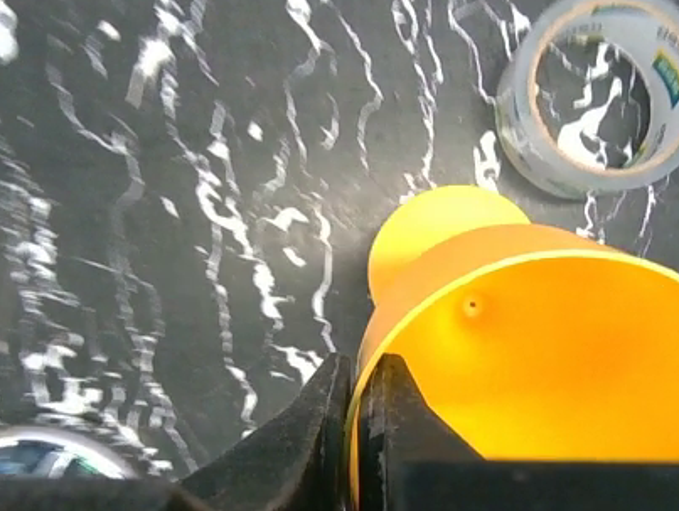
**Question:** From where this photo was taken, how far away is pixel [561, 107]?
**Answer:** 0.345 m.

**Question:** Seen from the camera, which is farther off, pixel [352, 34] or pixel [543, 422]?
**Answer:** Pixel [352, 34].

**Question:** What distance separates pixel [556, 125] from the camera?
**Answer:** 0.345 m.

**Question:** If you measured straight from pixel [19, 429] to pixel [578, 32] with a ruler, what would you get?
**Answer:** 0.347 m.

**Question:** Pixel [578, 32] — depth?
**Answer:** 0.332 m.

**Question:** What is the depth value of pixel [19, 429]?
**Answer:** 0.342 m.

